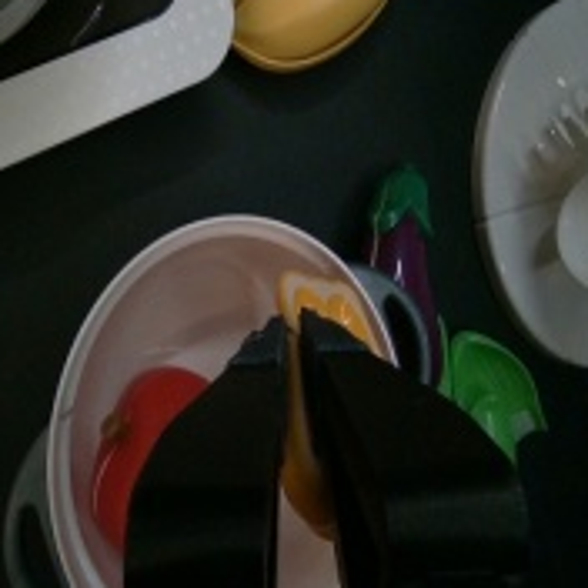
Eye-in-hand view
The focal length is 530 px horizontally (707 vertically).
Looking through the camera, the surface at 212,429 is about 3.5 inches away.
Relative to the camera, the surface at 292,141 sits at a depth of 9.5 inches.
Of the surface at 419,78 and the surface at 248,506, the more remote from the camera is the surface at 419,78.
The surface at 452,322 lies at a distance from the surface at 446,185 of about 2.0 inches.
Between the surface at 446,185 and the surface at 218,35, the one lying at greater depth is the surface at 446,185.
